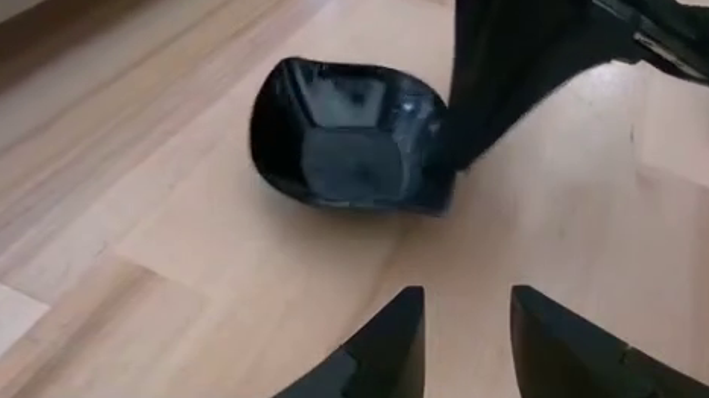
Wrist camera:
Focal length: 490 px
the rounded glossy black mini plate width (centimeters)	7.8
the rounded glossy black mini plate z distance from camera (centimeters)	19.4
